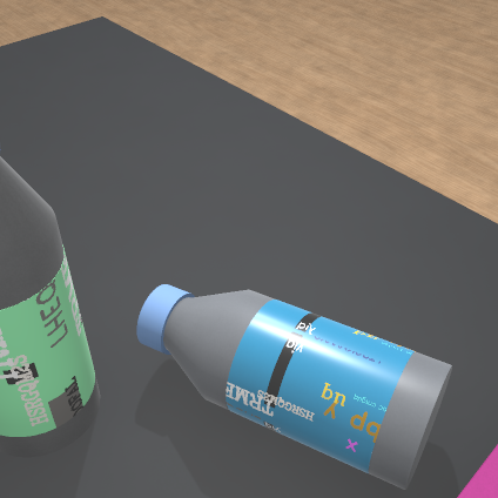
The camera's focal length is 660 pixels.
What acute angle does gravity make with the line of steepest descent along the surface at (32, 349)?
0°

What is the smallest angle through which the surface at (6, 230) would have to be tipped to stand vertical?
26°

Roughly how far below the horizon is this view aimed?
40°

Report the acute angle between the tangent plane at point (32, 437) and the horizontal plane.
89°

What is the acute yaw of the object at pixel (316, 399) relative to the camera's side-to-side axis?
29°

